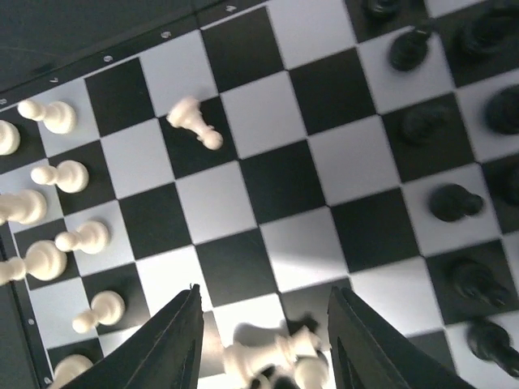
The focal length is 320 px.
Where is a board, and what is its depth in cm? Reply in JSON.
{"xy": [309, 203], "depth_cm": 14.0}
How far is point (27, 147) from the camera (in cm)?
16.2
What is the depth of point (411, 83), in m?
0.132
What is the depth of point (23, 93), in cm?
16.3
